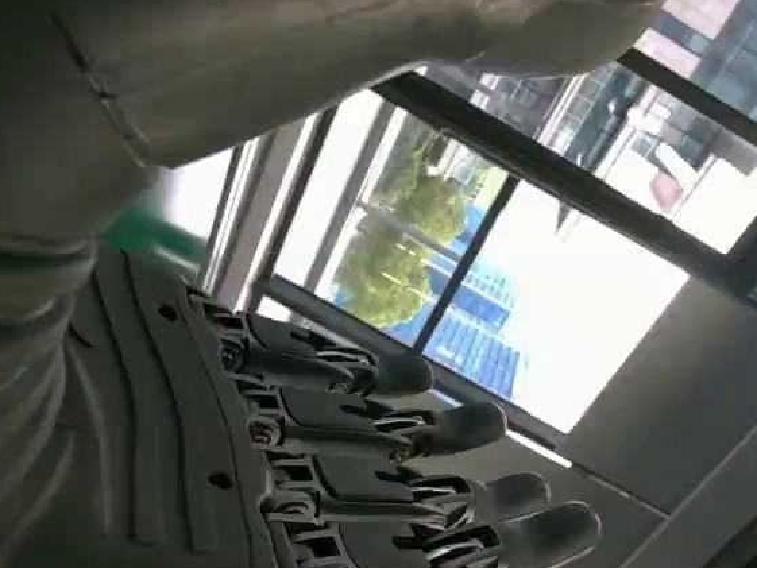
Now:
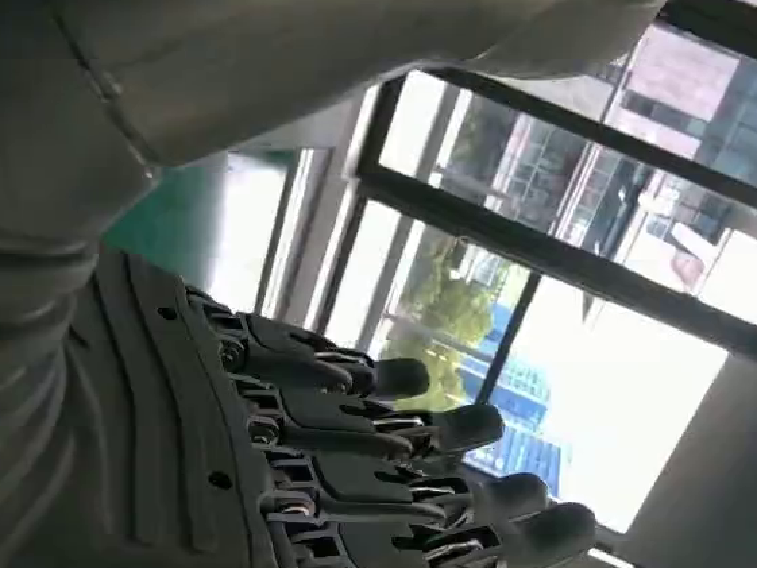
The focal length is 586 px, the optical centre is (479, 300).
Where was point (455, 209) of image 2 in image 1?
[440, 101]
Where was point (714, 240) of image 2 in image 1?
[697, 165]
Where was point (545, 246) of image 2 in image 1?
[528, 151]
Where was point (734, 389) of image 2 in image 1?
[688, 312]
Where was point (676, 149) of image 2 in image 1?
[674, 64]
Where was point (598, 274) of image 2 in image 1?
[577, 186]
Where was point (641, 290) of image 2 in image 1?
[618, 207]
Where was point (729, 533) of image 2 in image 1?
[663, 443]
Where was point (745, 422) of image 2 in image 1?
[695, 344]
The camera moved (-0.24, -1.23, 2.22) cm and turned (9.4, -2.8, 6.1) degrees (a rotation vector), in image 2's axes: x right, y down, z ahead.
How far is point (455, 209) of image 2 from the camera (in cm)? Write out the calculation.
Match in image 1: (440, 101)
Lens distortion: small
Without the rotation = (440, 101) rotated by (-9.4, 2.8, -6.1) degrees = (455, 207)
Disparity in y = 207 − 209 = -2 px, too small to triangulate
Estimated depth ≈ 235.7 cm
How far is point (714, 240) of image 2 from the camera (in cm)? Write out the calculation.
Match in image 1: (697, 165)
Lens distortion: small
Without the rotation = (697, 165) rotated by (-9.4, 2.8, -6.1) degrees = (713, 238)
Disparity in y = 238 − 240 = -2 px, too small to triangulate
Estimated depth ≈ 217.2 cm
